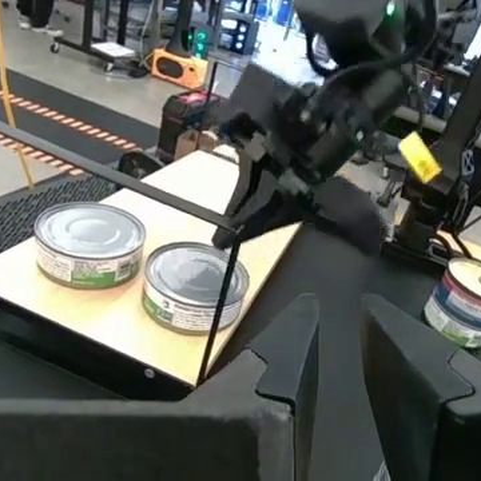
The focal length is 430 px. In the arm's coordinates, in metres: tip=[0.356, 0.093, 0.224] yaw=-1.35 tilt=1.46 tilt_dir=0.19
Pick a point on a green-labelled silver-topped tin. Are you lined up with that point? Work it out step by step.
Green-labelled silver-topped tin: pixel (90, 235)
Going straight down, the gripper lands: below the picture
Error right in the picture: about -0.149 m
Error up in the picture: about 0.230 m
Picture right, in the arm's axes = (cos(yaw), sin(yaw)) = (cos(-1.35), sin(-1.35)) = (0.219, -0.976)
Picture up, in the arm's axes = (-sin(yaw), cos(yaw)) = (0.976, 0.219)
Move = error right * picture right + error up * picture up = -0.149 * (0.219, -0.976) + 0.230 * (0.976, 0.219) = (0.192, 0.196) m
New position = tip + move = (0.356, 0.093) + (0.192, 0.196) = (0.548, 0.289) m
Length of the move = sqrt(0.192^2 + 0.196^2) = 0.274 m
Lined up (within 0.02 m)? 0.274 >= 0.02, so no
